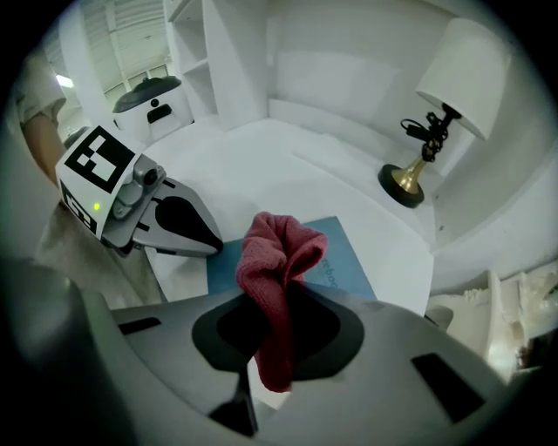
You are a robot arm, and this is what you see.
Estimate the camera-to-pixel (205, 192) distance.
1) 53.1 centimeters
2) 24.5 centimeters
2
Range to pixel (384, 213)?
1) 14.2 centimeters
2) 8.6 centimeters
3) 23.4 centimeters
3
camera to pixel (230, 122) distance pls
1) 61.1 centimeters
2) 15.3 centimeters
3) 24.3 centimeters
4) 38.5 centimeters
4
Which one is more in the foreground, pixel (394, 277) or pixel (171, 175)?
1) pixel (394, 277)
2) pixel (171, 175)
1
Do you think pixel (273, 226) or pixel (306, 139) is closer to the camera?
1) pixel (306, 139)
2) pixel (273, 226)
2
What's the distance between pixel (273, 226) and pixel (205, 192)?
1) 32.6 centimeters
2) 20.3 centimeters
2
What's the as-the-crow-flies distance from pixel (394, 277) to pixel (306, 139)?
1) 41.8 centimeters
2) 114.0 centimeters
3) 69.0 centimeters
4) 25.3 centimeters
1
